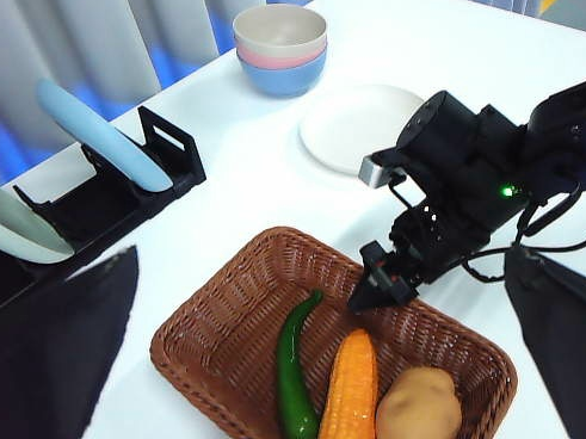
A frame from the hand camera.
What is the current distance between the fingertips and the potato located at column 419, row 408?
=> 365 millimeters
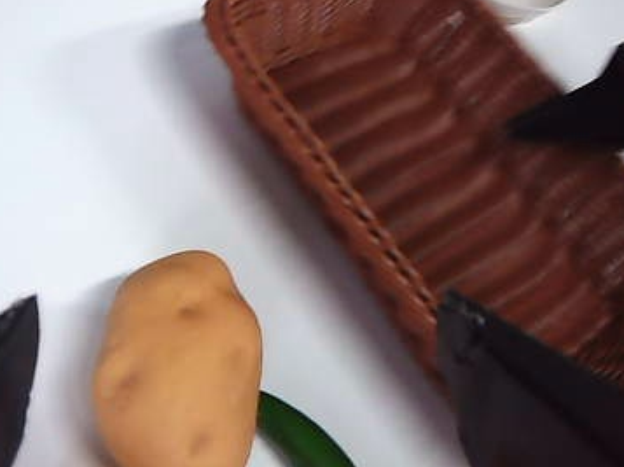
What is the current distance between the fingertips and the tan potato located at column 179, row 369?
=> 165 millimeters
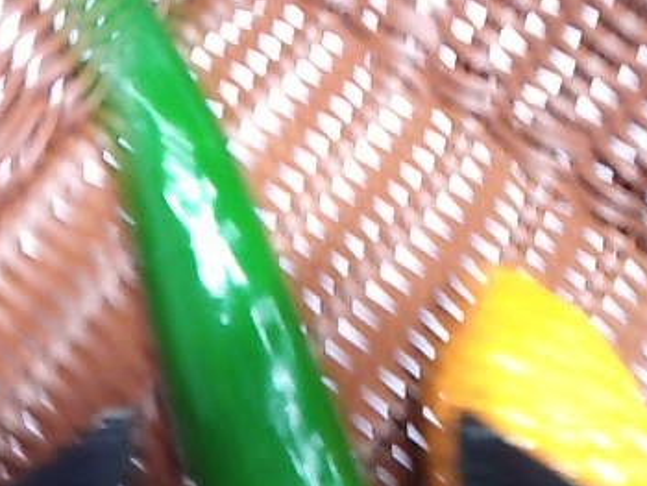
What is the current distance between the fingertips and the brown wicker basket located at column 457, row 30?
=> 132 millimeters
